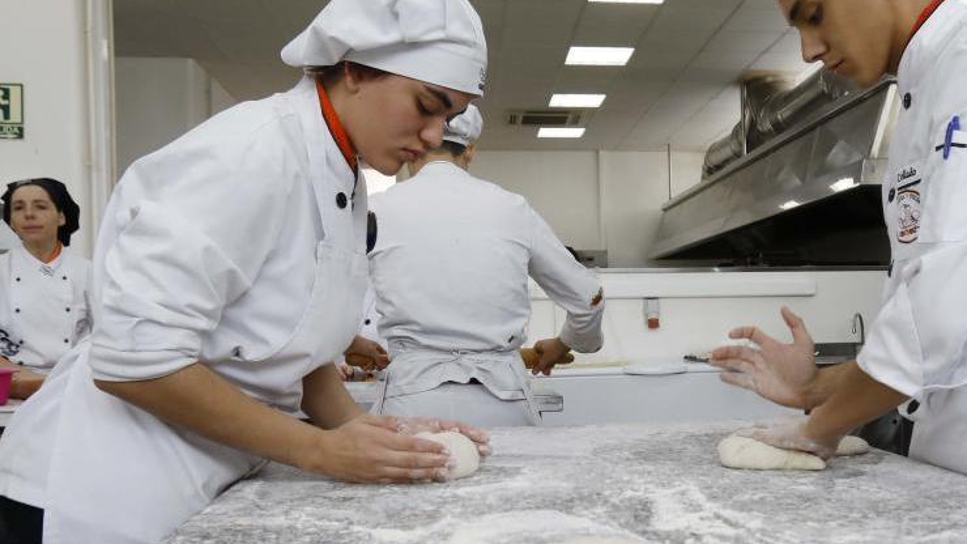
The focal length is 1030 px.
> what is distance of the student in white chef jacket at (237, 294) to the camera
154 cm.
> Let me know the depth of the white apron at (160, 457).
154 cm.
> Let me know the depth of the spot at pixel (395, 466).
156 cm.
> So how far away from us is the white chef hat at (399, 25) in this picture?
160 cm.
